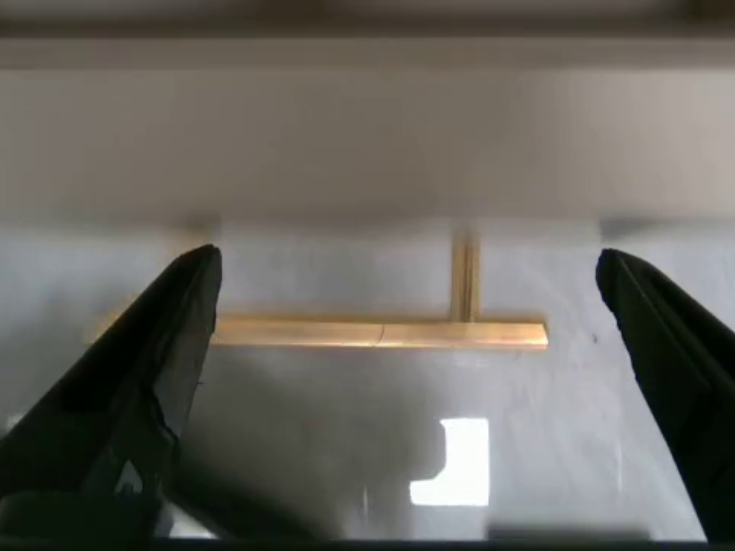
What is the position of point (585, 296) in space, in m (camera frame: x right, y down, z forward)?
(0.251, 0.024, 0.569)

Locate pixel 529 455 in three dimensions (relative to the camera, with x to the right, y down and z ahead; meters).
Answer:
(0.188, 0.209, 0.576)

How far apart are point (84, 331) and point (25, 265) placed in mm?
109

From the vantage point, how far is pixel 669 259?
568 millimetres

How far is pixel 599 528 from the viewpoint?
0.592 metres

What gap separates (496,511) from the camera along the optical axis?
0.581 metres

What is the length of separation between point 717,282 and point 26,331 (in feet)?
2.693

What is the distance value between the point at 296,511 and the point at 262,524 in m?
0.044

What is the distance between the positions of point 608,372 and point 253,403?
0.416 metres

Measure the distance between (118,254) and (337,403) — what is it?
31.8 cm

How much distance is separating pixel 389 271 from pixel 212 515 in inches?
13.81

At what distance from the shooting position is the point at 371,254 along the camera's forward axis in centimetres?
58.1

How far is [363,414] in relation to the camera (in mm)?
591

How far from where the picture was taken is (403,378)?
583 millimetres

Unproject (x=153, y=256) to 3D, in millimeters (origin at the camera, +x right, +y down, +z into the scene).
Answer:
(-256, -23, 605)

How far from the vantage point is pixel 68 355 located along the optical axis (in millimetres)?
613

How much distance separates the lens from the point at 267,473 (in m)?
0.597

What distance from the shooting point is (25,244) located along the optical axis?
617mm
